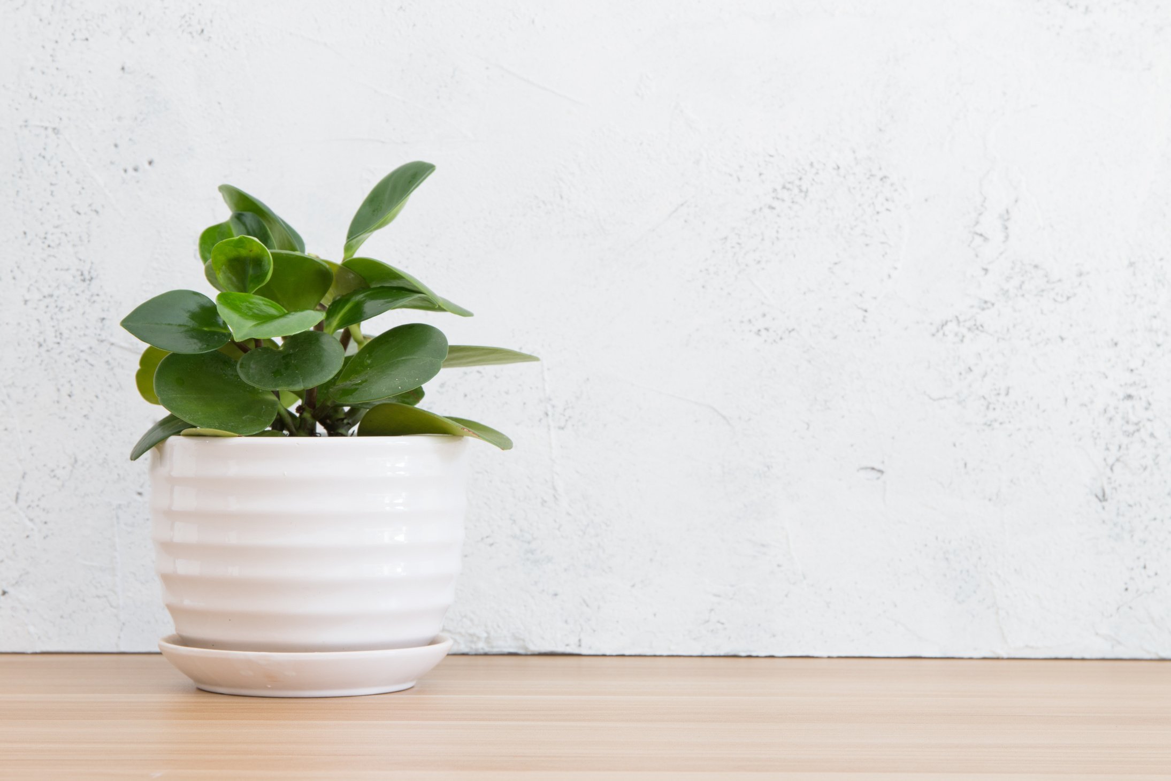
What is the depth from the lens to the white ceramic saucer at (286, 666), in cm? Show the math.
Edges: (163, 655), (446, 655)
True span across the view ≈ 11.7 cm
Span in pixels = 446 - 163 = 283 px
Focal length ≈ 2790 px
Depth = focal length * true span / span in pixels = 2790 * 11.7 / 283 = 115.3 cm
